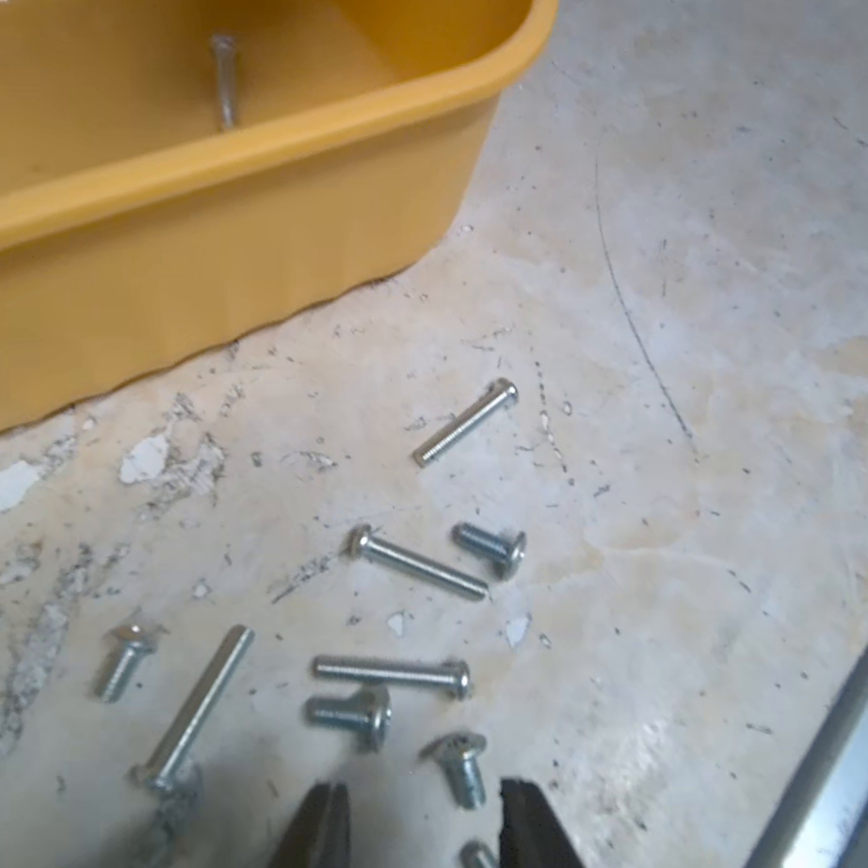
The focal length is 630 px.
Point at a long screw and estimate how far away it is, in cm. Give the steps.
Location: (452, 677)
Edges: (313, 674), (470, 680)
Span in pixels = sqrt((470 - 313)^2 + (680 - 674)^2) = 157 px
True span: about 3.5 cm
Depth = focal length * true span / span in pixels = 630 * 3.5 / 157 = 14.0 cm
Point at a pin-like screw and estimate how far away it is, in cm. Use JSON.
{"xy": [363, 713], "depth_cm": 13.4}
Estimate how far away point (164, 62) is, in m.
0.20
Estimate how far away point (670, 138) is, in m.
0.24
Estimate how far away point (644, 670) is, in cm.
15.1
